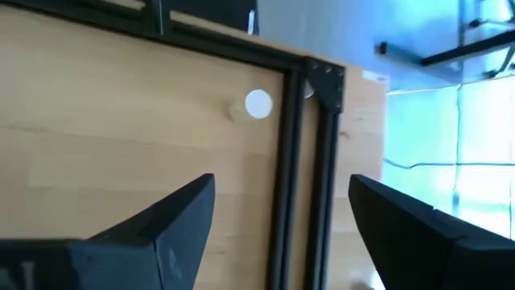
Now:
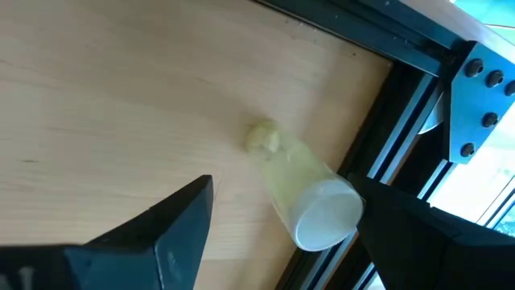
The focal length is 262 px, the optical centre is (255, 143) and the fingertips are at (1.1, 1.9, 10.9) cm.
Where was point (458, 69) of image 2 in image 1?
[307, 67]
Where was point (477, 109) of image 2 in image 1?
[328, 83]
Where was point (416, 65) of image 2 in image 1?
[287, 68]
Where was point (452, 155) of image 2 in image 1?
[330, 107]
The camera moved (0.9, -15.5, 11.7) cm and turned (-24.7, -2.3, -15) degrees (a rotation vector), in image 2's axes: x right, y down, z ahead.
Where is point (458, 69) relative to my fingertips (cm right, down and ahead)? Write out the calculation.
Same point in image 1: (307, 67)
Lens distortion: small
Without the rotation = (307, 67) rotated by (24.7, 2.3, 15) degrees = (373, -59)
Shift in y = -59 − 69 = -128 px
Pixels from centre = -59 − 143 = -202 px
Depth = (focal length × move down − pixels from centre × move ahead) / shift = (262 × (-15.5) − (-202) × 11.7) / (-128) = (-4061 − (-2363.4)) / (-128) = -1697.6 / (-128) = 13.3 cm
Right of the camera = (x − centre x) × depth / focal length = (458 − 255) × 13.3 / 262 = 10.3 cm
Down from the camera = (y − centre y) × depth / focal length = (69 − 143) × 13.3 / 262 = -3.8 cm
Offset = (right, down, depth) − fingertips = (10.3, -3.8, 13.3) − (1.1, 1.9, 10.9) = (9.2, -5.7, 2.4) cm
Between the fingers? no
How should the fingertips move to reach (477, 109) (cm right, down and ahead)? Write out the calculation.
Same point in image 1: (328, 83)
Lens distortion: small
Without the rotation = (328, 83) rotated by (24.7, 2.3, 15) degrees = (389, -29)
Shift in y = -29 − 109 = -138 px
Pixels from centre = -29 − 143 = -172 px
Depth = (focal length × move down − pixels from centre × move ahead) / shift = (262 × (-15.5) − (-172) × 11.7) / (-138) = (-4061 − (-2012.4)) / (-138) = -2048.6 / (-138) = 14.8 cm
Right of the camera ≈ 12.7 cm
Down from the camera ≈ -2.0 cm
Offset = (right, down, depth) − fingertips = (12.7, -2.0, 14.8) − (1.1, 1.9, 10.9) = (11.6, -3.9, 3.9) cm
Between the fingers? no
